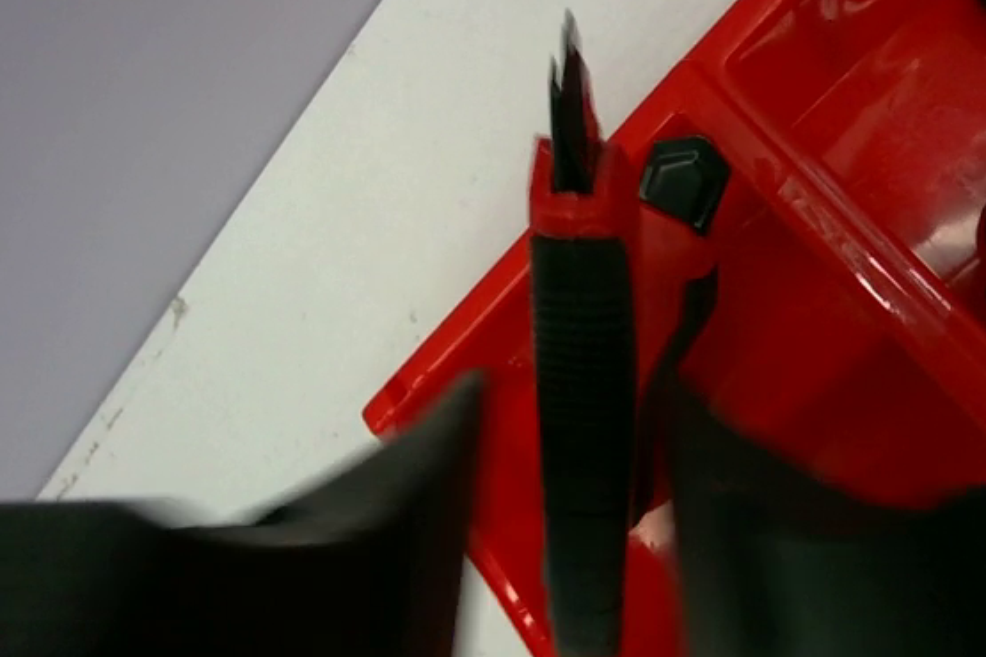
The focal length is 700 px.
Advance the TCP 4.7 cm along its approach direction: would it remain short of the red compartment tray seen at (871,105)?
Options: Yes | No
Yes
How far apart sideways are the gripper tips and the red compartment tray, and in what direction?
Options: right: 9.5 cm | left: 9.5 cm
right: 9.5 cm
